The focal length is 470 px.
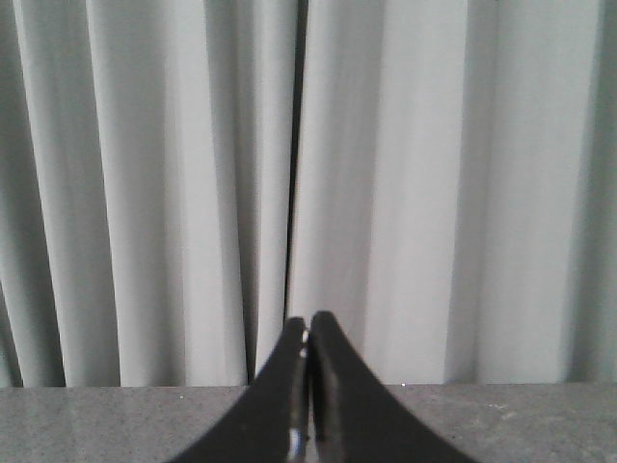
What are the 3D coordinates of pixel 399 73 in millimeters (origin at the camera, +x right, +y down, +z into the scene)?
(124, -193, 628)

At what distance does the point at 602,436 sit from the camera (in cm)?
57.2

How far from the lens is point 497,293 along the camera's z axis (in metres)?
0.711

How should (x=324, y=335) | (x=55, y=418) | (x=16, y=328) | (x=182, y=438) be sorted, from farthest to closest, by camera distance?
(x=16, y=328), (x=55, y=418), (x=182, y=438), (x=324, y=335)

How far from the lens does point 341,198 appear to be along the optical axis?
66.3 cm

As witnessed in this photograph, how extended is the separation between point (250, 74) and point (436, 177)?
28.1 centimetres

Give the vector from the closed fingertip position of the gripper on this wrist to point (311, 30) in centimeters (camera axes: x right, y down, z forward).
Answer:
(0.5, -26.7, 47.3)

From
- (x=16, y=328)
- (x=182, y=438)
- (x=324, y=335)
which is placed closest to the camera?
(x=324, y=335)

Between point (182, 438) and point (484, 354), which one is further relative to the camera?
point (484, 354)

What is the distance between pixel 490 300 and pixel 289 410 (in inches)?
27.84

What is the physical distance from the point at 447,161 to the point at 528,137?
0.120m

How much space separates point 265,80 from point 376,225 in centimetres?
25.5

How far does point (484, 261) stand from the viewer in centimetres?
70.1

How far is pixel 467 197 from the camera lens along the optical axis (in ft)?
2.137

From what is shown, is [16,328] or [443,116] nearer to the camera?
[443,116]

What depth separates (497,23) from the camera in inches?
24.19

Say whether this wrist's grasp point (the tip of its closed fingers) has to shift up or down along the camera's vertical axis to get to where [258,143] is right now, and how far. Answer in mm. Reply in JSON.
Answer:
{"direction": "up", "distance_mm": 134}

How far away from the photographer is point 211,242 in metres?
0.650

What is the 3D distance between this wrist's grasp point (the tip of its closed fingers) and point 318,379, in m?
0.024

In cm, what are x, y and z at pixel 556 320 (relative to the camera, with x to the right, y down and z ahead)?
(36.0, 14.4, 68.6)

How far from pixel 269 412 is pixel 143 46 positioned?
0.630 metres

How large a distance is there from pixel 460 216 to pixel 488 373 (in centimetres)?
27.0

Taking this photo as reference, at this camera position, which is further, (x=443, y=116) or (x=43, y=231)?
(x=43, y=231)

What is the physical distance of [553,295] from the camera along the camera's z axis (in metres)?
0.681

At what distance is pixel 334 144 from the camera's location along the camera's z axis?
0.635 m

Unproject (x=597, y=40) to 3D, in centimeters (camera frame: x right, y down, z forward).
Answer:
(35.9, -22.1, 58.9)

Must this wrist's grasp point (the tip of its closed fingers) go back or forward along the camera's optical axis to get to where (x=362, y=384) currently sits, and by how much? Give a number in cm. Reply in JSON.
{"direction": "back", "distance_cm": 3.6}
